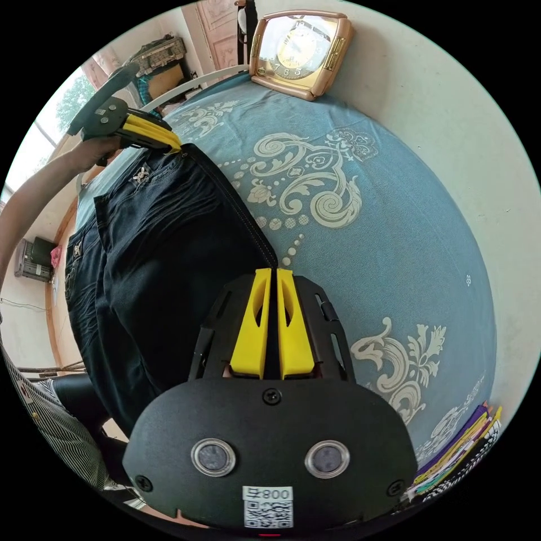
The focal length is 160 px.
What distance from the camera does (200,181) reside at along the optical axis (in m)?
0.21

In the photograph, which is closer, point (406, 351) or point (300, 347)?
point (300, 347)

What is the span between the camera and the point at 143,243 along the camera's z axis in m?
0.18

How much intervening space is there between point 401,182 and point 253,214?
27.2 centimetres

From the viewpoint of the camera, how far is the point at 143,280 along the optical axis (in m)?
0.17

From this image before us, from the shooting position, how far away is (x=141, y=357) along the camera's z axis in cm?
14.6

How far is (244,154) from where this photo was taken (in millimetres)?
228

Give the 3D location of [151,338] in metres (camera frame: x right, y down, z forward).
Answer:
(-0.158, 0.082, 0.159)

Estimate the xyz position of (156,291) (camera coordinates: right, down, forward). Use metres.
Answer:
(-0.150, 0.021, 0.170)

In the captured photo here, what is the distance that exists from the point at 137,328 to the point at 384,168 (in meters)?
0.46

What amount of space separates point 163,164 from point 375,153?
0.42m

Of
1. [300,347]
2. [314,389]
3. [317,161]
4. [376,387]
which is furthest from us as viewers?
[317,161]

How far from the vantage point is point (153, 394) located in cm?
15.6

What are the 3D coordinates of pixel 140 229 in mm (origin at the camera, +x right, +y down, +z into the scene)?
(-206, -71, 186)

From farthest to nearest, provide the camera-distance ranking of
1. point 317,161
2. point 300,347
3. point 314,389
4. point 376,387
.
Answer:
point 317,161, point 376,387, point 300,347, point 314,389

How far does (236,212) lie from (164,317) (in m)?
0.17

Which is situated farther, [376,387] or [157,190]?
[157,190]

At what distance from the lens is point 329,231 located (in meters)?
0.20

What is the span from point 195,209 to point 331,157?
9.28 inches

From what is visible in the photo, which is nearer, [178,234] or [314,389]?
[314,389]

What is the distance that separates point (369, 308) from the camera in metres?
0.17

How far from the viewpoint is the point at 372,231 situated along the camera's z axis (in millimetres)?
189

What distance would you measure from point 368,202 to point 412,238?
0.09m
